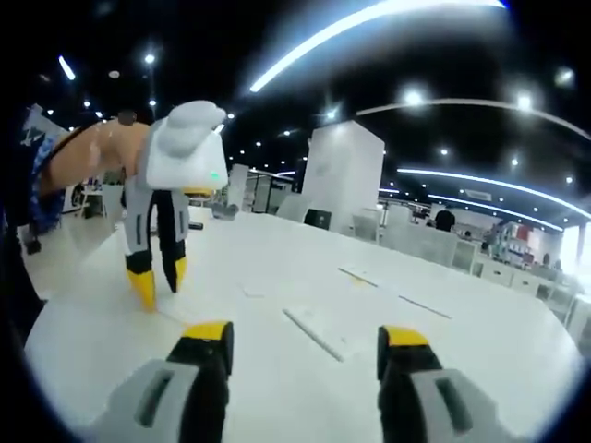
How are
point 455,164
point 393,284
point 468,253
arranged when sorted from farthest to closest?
1. point 455,164
2. point 468,253
3. point 393,284

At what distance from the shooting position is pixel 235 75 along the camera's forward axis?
2.001 m

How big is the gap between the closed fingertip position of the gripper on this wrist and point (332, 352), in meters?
0.067

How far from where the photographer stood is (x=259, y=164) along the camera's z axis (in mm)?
5021

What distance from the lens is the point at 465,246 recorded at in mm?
1303

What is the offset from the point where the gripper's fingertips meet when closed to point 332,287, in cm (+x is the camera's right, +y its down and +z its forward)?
(4.3, 3.5, 19.5)

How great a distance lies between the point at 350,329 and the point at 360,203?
275.0cm

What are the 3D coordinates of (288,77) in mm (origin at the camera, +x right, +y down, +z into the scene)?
(-182, -2205, 2061)

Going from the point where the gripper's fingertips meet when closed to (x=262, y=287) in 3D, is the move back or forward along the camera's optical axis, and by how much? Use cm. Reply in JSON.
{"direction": "forward", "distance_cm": 15.0}

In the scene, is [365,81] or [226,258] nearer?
[226,258]

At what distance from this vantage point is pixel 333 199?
8.697ft

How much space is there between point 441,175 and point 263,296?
196.60 inches

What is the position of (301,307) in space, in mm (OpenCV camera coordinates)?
(0, 94, 239)

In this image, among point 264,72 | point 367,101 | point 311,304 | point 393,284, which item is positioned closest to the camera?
point 311,304

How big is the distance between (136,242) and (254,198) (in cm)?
530.5

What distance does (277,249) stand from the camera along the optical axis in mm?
521

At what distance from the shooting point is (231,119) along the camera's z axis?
129.19 inches

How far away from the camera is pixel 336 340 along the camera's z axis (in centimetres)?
17.9

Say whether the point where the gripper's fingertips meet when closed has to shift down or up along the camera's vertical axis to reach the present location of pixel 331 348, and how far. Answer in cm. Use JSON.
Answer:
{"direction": "down", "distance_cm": 5.6}

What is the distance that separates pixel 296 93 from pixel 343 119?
0.899m

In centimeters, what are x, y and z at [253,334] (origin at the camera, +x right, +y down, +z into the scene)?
(-4.7, 9.8, 16.8)

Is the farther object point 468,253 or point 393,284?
point 468,253

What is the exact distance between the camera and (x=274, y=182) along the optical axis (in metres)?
4.959

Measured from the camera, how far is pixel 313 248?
1.984ft

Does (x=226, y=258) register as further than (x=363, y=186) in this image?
No

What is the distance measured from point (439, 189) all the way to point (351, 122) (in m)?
3.398

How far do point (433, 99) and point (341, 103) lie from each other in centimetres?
143.7
